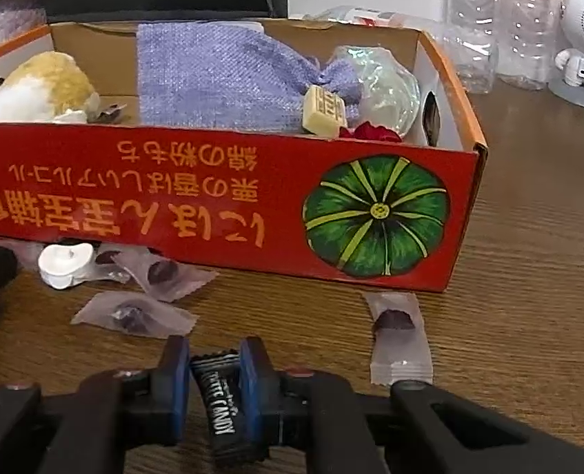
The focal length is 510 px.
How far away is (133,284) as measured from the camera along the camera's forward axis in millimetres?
224

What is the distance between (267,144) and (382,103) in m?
0.149

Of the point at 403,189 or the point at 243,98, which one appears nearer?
the point at 403,189

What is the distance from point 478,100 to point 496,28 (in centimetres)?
10.3

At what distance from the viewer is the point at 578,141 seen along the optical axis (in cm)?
39.6

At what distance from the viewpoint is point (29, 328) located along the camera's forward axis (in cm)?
19.8

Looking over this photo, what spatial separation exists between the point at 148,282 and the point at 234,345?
0.049 m

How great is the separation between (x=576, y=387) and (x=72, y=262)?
23.0cm

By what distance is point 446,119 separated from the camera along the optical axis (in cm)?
25.6

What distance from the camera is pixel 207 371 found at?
127mm

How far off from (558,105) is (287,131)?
354mm

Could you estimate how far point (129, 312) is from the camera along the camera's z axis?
20.0cm

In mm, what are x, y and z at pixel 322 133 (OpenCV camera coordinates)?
(16, -54, 265)

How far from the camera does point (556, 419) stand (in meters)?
0.172

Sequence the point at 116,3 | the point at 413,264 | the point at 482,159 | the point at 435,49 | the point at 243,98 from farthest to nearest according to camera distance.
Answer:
the point at 116,3 > the point at 435,49 > the point at 243,98 > the point at 413,264 > the point at 482,159

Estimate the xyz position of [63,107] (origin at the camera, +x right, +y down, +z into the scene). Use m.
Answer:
(-0.133, -0.077, 0.277)

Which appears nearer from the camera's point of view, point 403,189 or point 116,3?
point 403,189

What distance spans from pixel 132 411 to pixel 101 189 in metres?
0.151

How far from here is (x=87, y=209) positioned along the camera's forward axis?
22.6 cm

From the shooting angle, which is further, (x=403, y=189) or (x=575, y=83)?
(x=575, y=83)

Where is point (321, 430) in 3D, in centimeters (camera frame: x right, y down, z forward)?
(0.5, 3.0, 7.6)

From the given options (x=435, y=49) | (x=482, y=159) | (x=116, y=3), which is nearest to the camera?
(x=482, y=159)

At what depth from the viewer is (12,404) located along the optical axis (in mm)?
73
